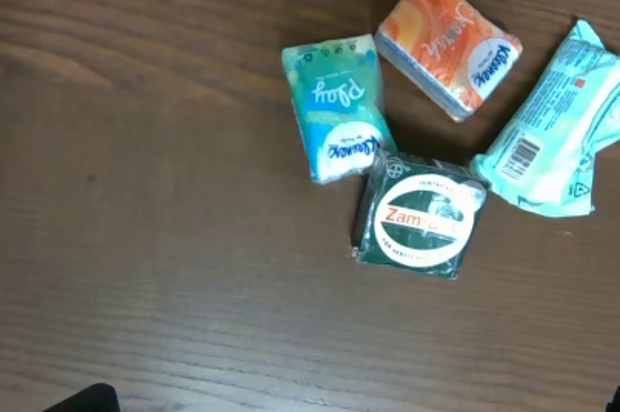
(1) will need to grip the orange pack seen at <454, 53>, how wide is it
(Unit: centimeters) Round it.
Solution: 7 cm
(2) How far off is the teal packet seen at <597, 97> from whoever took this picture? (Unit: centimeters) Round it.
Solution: 29 cm
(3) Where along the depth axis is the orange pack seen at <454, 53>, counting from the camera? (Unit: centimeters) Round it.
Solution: 28 cm
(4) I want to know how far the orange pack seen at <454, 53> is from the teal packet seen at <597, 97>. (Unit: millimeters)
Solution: 88 mm
